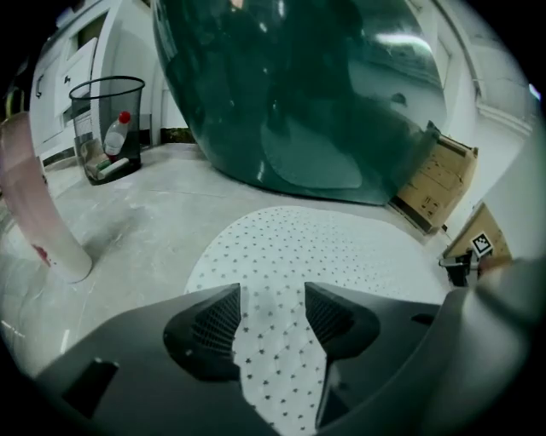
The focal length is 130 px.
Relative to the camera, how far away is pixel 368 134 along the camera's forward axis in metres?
0.220

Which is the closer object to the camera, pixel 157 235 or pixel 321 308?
pixel 321 308

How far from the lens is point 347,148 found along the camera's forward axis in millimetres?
241

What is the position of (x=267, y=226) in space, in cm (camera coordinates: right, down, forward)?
(-0.8, 1.2, 20.7)

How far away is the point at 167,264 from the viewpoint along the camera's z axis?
0.114 meters

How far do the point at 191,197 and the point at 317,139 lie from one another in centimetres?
26.9

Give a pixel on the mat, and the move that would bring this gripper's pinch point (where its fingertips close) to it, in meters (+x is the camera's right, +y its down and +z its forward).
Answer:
(341,246), offset (0.116, -0.004, 0.101)

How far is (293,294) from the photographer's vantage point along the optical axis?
0.417 ft

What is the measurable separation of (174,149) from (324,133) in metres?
0.709

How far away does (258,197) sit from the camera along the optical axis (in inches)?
11.06

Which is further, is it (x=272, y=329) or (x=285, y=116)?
(x=285, y=116)

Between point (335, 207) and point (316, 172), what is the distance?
0.421 feet

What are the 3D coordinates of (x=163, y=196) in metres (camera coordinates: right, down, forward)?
(-0.211, -0.044, 0.204)

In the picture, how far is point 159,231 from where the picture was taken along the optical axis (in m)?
0.143

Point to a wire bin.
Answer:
(107,123)

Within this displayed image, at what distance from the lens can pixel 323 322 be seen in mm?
77

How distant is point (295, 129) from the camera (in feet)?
0.658

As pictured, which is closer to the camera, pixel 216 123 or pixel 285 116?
pixel 285 116

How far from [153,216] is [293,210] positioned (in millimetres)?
255
